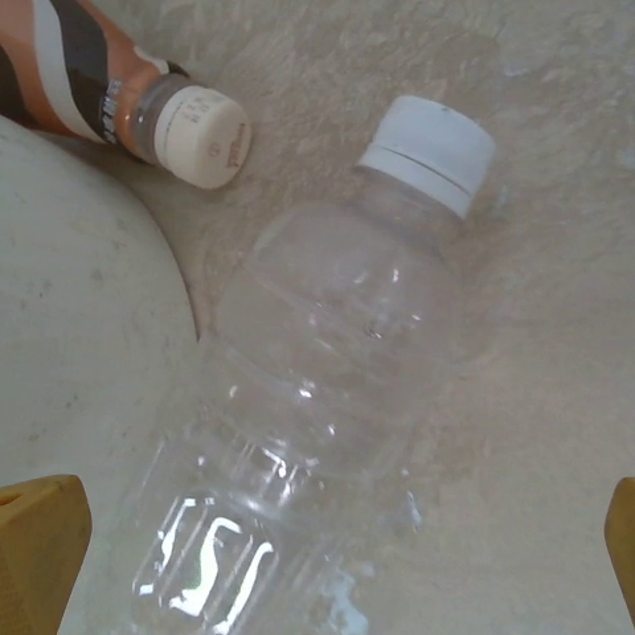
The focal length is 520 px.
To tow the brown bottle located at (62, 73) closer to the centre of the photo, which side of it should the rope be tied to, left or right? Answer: right
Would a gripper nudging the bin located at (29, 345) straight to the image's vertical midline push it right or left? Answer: right
